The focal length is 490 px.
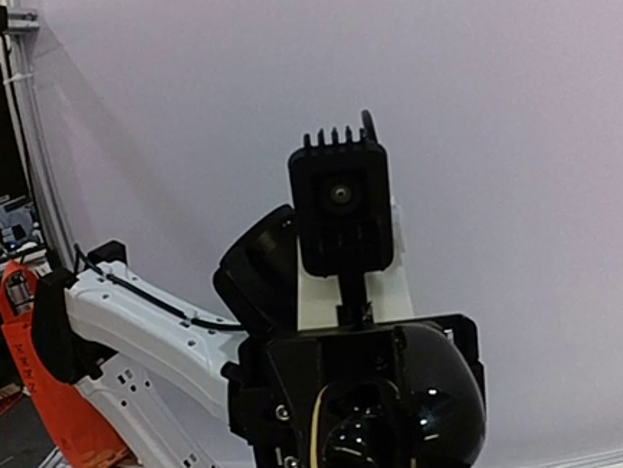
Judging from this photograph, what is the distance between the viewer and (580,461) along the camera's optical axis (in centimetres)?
57.4

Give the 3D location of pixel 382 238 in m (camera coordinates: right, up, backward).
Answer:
(0.026, -0.002, -0.182)

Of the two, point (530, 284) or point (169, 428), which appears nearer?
point (169, 428)

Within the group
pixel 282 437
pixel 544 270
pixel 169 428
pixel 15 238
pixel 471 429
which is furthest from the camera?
pixel 15 238

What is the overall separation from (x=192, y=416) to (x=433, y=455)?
0.713m

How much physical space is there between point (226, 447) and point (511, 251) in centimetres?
52.4

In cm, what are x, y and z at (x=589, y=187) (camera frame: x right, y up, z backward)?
(30.9, 5.4, -48.8)

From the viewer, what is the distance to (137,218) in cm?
62.9

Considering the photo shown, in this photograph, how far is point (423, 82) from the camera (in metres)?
0.496

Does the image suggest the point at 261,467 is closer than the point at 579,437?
Yes

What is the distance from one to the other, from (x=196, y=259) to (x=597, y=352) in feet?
1.756

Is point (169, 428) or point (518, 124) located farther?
point (518, 124)

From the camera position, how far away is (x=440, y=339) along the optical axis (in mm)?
112

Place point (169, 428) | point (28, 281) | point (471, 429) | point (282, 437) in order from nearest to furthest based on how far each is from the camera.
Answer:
point (471, 429), point (282, 437), point (169, 428), point (28, 281)

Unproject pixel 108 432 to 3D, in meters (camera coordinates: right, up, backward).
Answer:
(-0.369, -0.345, -0.778)

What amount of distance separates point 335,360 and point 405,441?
0.092 m

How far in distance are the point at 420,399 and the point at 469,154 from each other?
0.459m

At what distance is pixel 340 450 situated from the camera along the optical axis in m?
0.090

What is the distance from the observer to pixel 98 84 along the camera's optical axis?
0.584m

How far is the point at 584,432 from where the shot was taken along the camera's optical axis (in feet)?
1.911

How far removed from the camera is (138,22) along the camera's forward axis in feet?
1.793

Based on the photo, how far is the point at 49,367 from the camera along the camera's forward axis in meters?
0.420

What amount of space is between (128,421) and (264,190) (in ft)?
0.976
